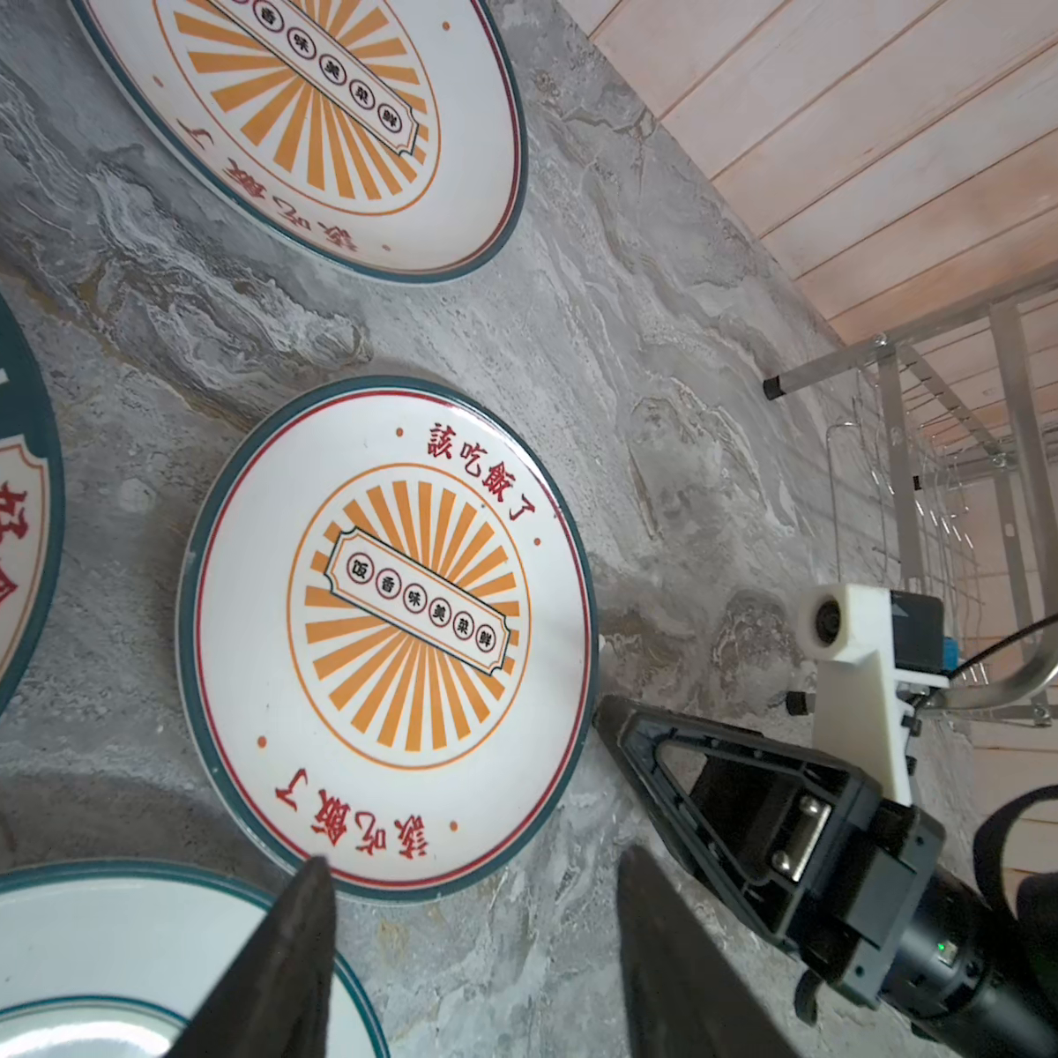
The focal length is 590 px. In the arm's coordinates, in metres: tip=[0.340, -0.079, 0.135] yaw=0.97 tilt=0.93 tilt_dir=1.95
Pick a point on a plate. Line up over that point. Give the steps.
Plate: at (390, 637)
Where the gripper would land: (255, 811)
Error right in the picture ≈ 0.049 m
Error up in the picture ≈ 0.052 m
Picture right, in the arm's axes = (cos(yaw), sin(yaw)) = (cos(0.97), sin(0.97)) = (0.565, 0.825)
Picture up, in the arm's axes = (-sin(yaw), cos(yaw)) = (-0.825, 0.565)
Move = error right × picture right + error up × picture up = 0.049 × (0.565, 0.825) + 0.052 × (-0.825, 0.565) = (-0.015, 0.070) m
New position = tip + move = (0.340, -0.079) + (-0.015, 0.070) = (0.325, -0.009) m
Distance to move = √((-0.015)² + 0.070²) = 0.072 m
Lined up before the move (within 0.02 m)? 0.072 ≥ 0.02, so no
